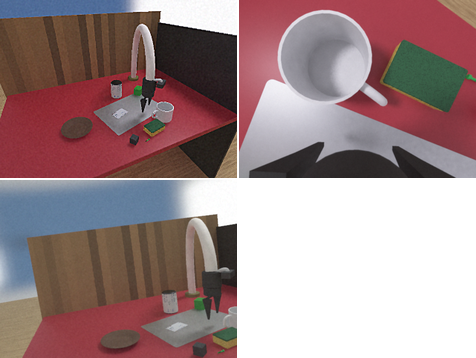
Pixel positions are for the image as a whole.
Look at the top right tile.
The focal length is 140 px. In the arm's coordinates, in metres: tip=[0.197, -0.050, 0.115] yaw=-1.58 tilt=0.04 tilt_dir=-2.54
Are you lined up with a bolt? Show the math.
Bolt: pixel (470, 77)
Where the gripper would land: (357, 132)
Offset right in the image ≈ 0.160 m
Offset up in the image ≈ 0.088 m
Image right, in the arm's axes = (cos(yaw), sin(yaw)) = (cos(-1.58), sin(-1.58)) = (-0.009, -1.000)
Image up, in the arm's axes = (-sin(yaw), cos(yaw)) = (1.000, -0.009)
Move = offset right × image right + offset up × image up = 0.160 × (-0.009, -1.000) + 0.088 × (1.000, -0.009) = (0.087, -0.161) m
Goal = tip + move = (0.197, -0.050) + (0.087, -0.161) = (0.284, -0.211) m
Length of the move = √(0.087² + (-0.161)²) = 0.183 m
Lined up (within 0.02 m)? 0.183 ≥ 0.02, so no
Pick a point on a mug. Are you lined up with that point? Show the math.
Mug: pixel (326, 58)
Where the gripper would land: (357, 132)
Offset right in the image ≈ -0.051 m
Offset up in the image ≈ 0.108 m
Image right, in the arm's axes = (cos(yaw), sin(yaw)) = (cos(-1.58), sin(-1.58)) = (-0.009, -1.000)
Image up, in the arm's axes = (-sin(yaw), cos(yaw)) = (1.000, -0.009)
Move = offset right × image right + offset up × image up = -0.051 × (-0.009, -1.000) + 0.108 × (1.000, -0.009) = (0.108, 0.050) m
Goal = tip + move = (0.197, -0.050) + (0.108, 0.050) = (0.305, 0.000) m
Length of the move = √(0.108² + 0.050²) = 0.119 m
Lined up (within 0.02 m)? 0.119 ≥ 0.02, so no
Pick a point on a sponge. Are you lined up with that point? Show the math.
Sponge: pixel (424, 76)
Where the gripper would land: (357, 132)
Offset right in the image ≈ 0.081 m
Offset up in the image ≈ 0.085 m
Image right, in the arm's axes = (cos(yaw), sin(yaw)) = (cos(-1.58), sin(-1.58)) = (-0.009, -1.000)
Image up, in the arm's axes = (-sin(yaw), cos(yaw)) = (1.000, -0.009)
Move = offset right × image right + offset up × image up = 0.081 × (-0.009, -1.000) + 0.085 × (1.000, -0.009) = (0.084, -0.082) m
Goal = tip + move = (0.197, -0.050) + (0.084, -0.082) = (0.281, -0.132) m
Length of the move = √(0.084² + (-0.082)²) = 0.117 m
Lined up (within 0.02 m)? 0.117 ≥ 0.02, so no
